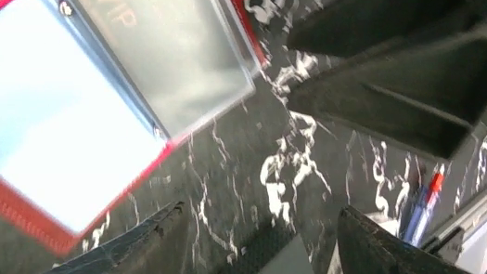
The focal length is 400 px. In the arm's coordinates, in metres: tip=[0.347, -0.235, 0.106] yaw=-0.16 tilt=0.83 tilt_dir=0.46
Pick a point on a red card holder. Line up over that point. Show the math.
Red card holder: pixel (3, 177)
Going straight down, the gripper lands at: (148, 143)
Gap right in the image ≈ -0.067 m
Gap up in the image ≈ 0.002 m
Image right, in the arm's axes = (cos(yaw), sin(yaw)) = (cos(-0.16), sin(-0.16)) = (0.987, -0.159)
Image up, in the arm's axes = (-sin(yaw), cos(yaw)) = (0.159, 0.987)
Move = gap right × image right + gap up × image up = -0.067 × (0.987, -0.159) + 0.002 × (0.159, 0.987) = (-0.066, 0.013) m
New position = tip + move = (0.347, -0.235) + (-0.066, 0.013) = (0.281, -0.222) m
Distance to move = √((-0.066)² + 0.013²) = 0.067 m
Lined up already (within 0.02 m)? 0.067 ≥ 0.02, so no
